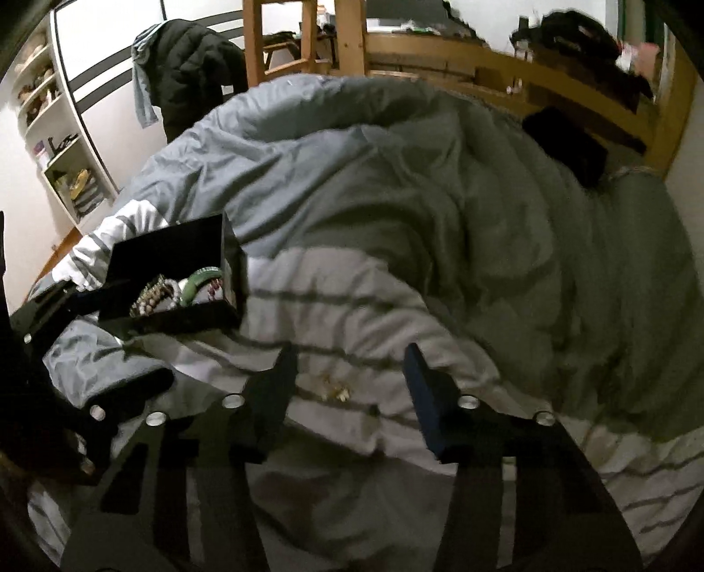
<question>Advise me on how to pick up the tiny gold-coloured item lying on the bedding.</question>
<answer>Close the fingertips slowly and gently around it, taking care not to pinch the fabric underneath.</answer>
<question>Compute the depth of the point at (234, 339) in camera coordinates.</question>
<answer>0.262 m</answer>
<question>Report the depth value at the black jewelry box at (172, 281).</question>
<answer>0.296 m</answer>
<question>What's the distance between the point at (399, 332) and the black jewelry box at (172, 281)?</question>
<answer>0.286 m</answer>
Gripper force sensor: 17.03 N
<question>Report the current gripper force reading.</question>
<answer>The gripper force sensor reads 17.03 N.</answer>
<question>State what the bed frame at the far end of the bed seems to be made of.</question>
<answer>It seems to be made of wood.</answer>
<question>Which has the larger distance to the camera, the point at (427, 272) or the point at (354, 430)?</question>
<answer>the point at (427, 272)</answer>
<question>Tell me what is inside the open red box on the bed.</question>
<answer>The open box is black, not red; it holds bracelets.</answer>
